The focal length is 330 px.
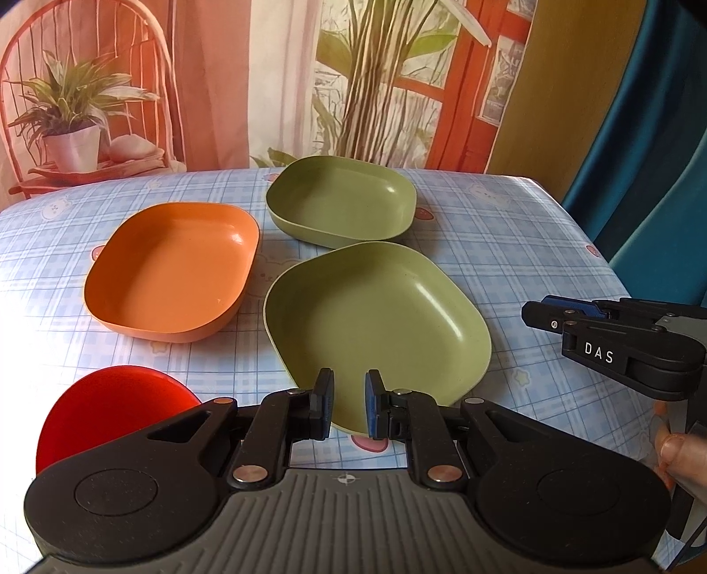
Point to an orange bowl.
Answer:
(175, 270)

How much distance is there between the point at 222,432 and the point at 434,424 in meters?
0.06

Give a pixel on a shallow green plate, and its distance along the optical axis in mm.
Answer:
[376, 327], 229 mm

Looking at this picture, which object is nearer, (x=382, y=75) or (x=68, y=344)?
(x=68, y=344)

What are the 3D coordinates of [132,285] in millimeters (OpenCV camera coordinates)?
(-172, -8, 229)

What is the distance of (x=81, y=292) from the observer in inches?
8.68

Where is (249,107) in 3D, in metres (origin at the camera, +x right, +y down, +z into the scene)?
(-0.131, -0.257, 0.389)

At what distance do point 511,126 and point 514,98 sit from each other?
0.05 meters

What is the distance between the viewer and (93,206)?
0.30 metres

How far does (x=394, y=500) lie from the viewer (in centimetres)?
5.2

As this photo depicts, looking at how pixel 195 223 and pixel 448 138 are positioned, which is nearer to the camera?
pixel 195 223

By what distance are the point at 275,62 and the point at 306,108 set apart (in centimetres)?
8.2

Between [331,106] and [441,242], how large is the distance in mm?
249

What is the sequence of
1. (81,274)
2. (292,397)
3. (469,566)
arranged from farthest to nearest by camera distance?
(81,274), (292,397), (469,566)

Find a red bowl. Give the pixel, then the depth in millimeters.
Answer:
(111,406), 136 millimeters

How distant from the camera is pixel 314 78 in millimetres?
367

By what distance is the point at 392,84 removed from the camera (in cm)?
37.5

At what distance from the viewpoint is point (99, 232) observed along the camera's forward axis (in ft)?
0.89

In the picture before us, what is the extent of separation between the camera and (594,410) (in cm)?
20.1

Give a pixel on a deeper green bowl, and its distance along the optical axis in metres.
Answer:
(343, 201), 0.333 metres

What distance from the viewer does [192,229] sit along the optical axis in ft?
0.88
